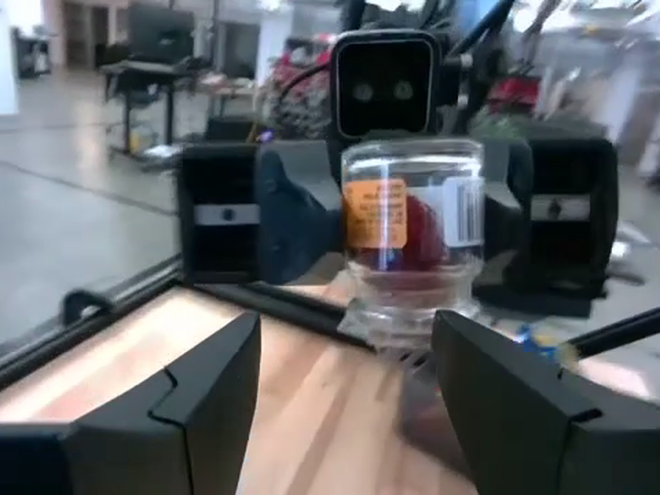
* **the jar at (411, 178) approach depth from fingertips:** 0.023 m
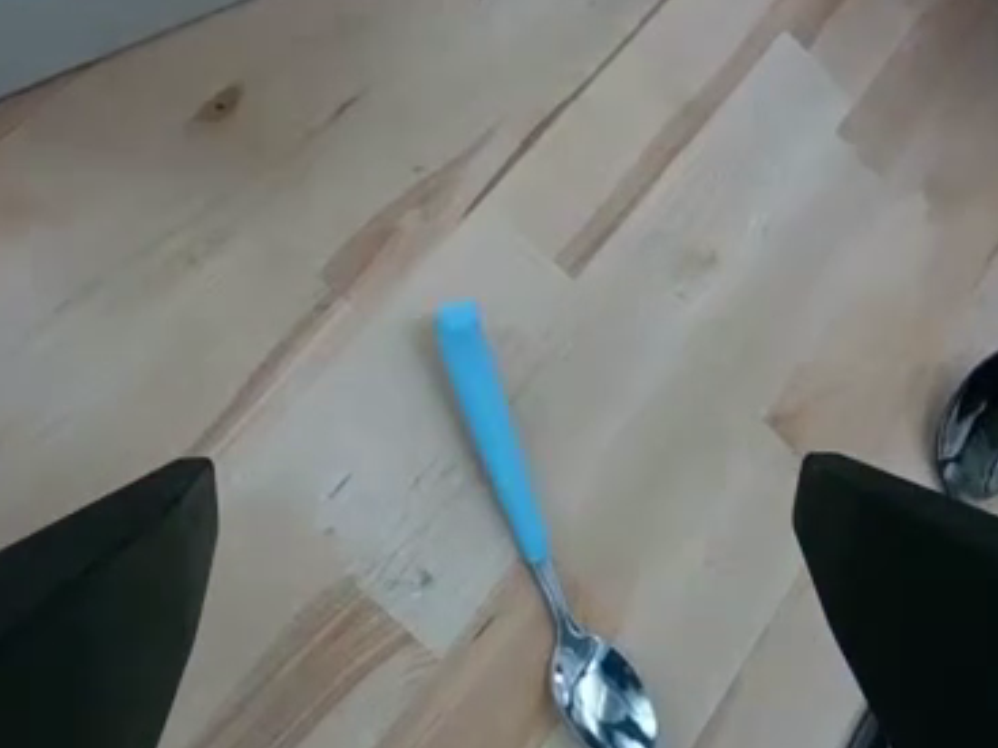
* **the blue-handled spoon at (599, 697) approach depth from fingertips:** 0.125 m
